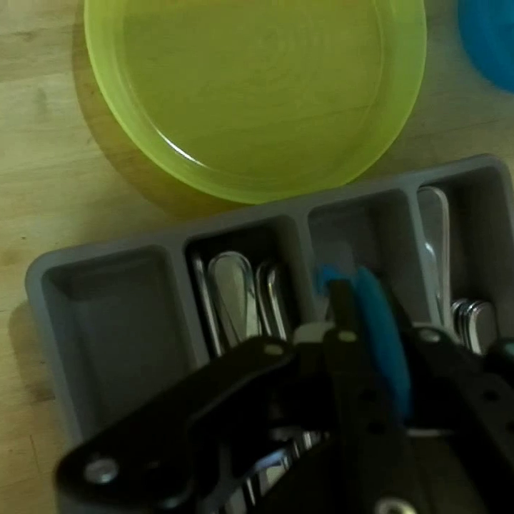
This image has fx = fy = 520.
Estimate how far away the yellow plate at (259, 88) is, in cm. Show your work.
True size ≈ 16.8 cm
Edges: (107, 101), (414, 101)
Size in the image = 414 - 107 = 307 px
Depth = focal length * true size / size in the image = 520 * 16.8 / 307 = 28.5 cm
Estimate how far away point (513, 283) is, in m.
0.29
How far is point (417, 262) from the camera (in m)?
0.28
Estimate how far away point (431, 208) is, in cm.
29.1
